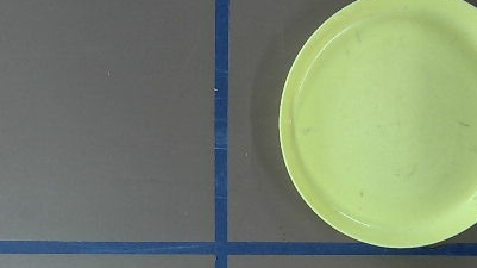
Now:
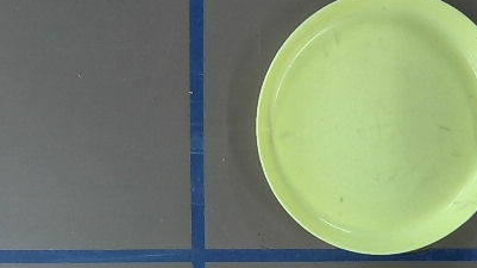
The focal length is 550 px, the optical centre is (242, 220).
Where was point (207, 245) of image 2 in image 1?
[230, 238]
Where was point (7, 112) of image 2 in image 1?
[39, 108]
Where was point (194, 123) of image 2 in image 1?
[218, 119]
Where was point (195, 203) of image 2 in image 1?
[219, 196]
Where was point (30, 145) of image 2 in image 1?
[60, 140]
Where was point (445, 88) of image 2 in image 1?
[464, 85]
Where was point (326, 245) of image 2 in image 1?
[346, 239]
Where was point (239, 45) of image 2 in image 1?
[263, 43]
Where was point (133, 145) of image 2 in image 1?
[159, 140]
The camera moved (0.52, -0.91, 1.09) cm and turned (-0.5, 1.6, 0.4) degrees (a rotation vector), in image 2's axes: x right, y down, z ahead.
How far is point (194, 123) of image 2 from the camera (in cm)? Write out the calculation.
In image 1: (218, 119)
Lens distortion: small
Corrected for the turn = (218, 119) rotated by (0.5, -1.6, -0.4) degrees = (202, 114)
Disparity in y = 114 − 123 = -9 px, too small to triangulate
Estimated depth ≈ 40.2 cm
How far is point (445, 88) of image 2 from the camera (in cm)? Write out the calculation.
In image 1: (464, 85)
Lens distortion: small
Corrected for the turn = (464, 85) rotated by (0.5, -1.6, -0.4) degrees = (446, 80)
Disparity in y = 80 − 88 = -8 px, too small to triangulate
Estimated depth ≈ 40.4 cm
